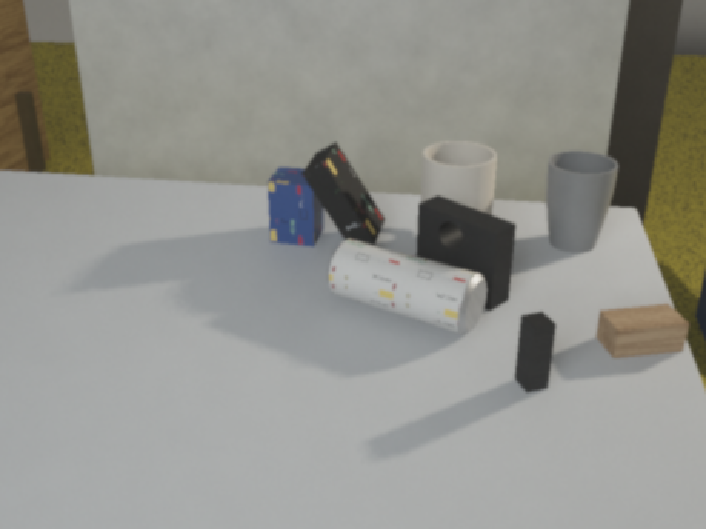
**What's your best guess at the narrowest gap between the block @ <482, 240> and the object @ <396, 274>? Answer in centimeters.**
1.2 cm

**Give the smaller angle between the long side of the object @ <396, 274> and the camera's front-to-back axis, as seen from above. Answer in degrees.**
60 degrees

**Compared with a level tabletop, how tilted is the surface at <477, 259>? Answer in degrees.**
90 degrees

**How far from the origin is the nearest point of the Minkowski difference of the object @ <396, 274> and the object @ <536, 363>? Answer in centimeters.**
5.7 cm

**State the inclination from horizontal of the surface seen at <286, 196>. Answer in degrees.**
90 degrees

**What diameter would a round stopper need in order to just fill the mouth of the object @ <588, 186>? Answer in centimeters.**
6.1 cm

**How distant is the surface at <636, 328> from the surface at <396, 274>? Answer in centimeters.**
19.5 cm

